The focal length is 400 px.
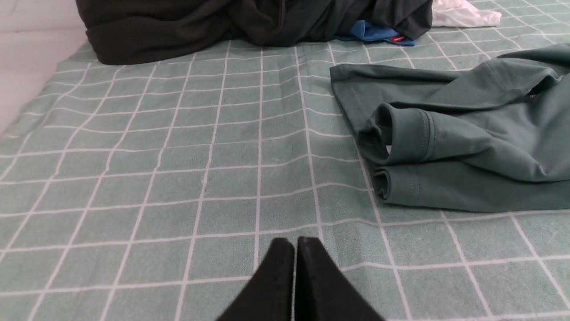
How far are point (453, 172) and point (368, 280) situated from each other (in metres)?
0.104

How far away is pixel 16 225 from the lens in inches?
12.79

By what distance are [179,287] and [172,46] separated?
15.50 inches

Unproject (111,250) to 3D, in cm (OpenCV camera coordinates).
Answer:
(-12.9, 6.3, 29.8)

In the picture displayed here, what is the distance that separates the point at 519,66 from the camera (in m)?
0.398

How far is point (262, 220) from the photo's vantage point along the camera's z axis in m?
0.312

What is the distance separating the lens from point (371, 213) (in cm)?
31.0

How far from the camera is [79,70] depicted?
0.556 metres

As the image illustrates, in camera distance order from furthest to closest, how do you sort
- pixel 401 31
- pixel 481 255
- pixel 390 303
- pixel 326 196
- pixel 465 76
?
pixel 401 31, pixel 465 76, pixel 326 196, pixel 481 255, pixel 390 303

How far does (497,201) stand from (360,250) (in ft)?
0.359

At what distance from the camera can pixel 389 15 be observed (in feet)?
1.792

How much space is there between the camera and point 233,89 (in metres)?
0.490

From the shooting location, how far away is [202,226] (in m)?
0.312

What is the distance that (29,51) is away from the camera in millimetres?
664

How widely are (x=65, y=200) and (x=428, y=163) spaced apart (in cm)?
29.9

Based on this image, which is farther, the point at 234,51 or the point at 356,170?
the point at 234,51

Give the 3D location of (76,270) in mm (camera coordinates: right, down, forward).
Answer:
(-148, 74, 286)

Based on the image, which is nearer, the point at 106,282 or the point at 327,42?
the point at 106,282

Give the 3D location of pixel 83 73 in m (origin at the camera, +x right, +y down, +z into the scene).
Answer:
(-0.276, -0.124, 0.548)

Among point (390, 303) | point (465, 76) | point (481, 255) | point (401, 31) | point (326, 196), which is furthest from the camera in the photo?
point (401, 31)

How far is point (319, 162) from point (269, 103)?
129 millimetres

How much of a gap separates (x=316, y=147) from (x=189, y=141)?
13.1 centimetres

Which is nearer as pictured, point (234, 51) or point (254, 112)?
point (254, 112)
